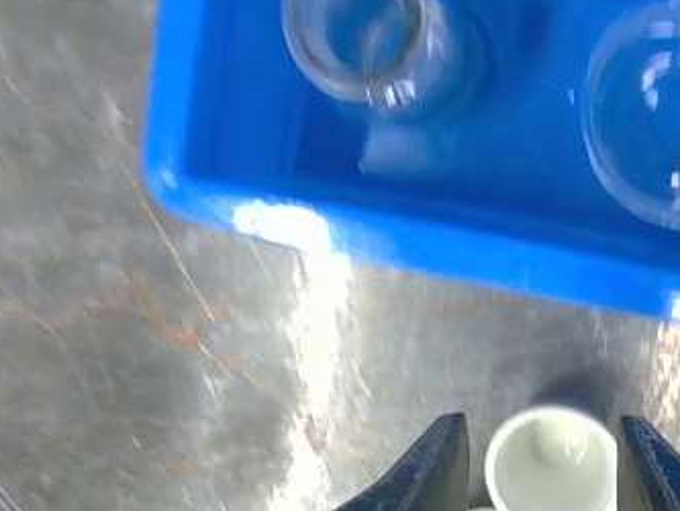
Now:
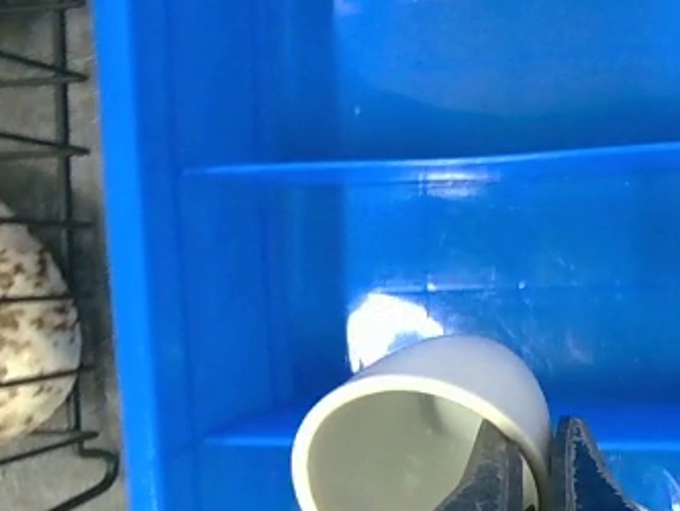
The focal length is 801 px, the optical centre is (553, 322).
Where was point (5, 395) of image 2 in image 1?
out of view
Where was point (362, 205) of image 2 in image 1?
out of view
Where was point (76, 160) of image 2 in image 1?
out of view
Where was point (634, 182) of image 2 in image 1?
out of view
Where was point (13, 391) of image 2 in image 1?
out of view
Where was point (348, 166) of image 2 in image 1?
out of view
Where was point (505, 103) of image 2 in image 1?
out of view
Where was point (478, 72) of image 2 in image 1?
out of view
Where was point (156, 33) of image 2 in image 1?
out of view
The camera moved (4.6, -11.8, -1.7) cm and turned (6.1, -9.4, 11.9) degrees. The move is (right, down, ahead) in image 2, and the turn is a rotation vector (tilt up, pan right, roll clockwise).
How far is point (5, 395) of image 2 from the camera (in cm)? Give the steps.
Same point in image 1: out of view, so can't triangulate
Depth by eye ~ 27.7 cm
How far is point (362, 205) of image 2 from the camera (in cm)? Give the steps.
Same point in image 1: out of view, so can't triangulate
Depth by eye ~ 28.9 cm
